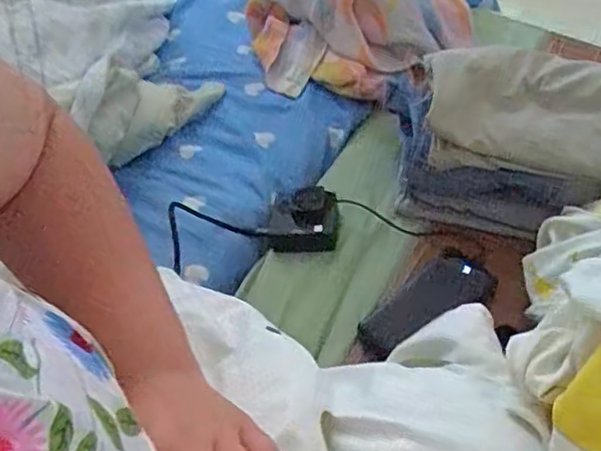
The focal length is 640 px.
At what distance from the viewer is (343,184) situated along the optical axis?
825 mm

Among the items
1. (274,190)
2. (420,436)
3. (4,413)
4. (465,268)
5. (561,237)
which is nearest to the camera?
(4,413)

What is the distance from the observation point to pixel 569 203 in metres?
0.69

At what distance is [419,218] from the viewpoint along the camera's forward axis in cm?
79.6

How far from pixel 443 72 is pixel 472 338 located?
34.3cm

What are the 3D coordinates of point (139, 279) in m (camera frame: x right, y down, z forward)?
(-0.100, 0.033, 0.407)

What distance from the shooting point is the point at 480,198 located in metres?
0.75

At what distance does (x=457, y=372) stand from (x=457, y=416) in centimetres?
5.0

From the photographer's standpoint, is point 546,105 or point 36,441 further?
point 546,105

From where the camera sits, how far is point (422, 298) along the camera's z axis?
0.71 metres

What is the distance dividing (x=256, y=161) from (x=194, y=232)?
0.459 ft

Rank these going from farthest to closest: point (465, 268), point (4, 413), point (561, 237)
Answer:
point (465, 268)
point (561, 237)
point (4, 413)

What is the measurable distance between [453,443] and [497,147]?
392mm

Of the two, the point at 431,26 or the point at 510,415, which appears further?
the point at 431,26

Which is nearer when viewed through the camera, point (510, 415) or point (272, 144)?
point (510, 415)

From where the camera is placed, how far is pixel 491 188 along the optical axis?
2.395ft

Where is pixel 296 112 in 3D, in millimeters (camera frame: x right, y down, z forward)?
(-6, -165, 928)

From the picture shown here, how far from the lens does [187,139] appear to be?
2.921 ft

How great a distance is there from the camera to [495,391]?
1.441ft

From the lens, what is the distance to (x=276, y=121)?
3.015ft

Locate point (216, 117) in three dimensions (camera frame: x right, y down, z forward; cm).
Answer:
(-12.1, -15.7, 93.0)

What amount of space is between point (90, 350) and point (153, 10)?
966 millimetres

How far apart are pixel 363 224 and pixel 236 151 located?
0.711 feet
